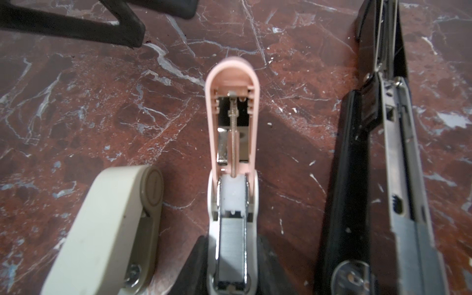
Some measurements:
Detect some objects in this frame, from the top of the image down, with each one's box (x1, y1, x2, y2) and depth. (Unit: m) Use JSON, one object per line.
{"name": "black plastic part", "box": [359, 73, 382, 132], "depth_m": 0.104}
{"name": "black plastic part", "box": [315, 90, 369, 295], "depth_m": 0.091}
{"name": "beige hole punch", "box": [41, 165, 163, 295], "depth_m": 0.070}

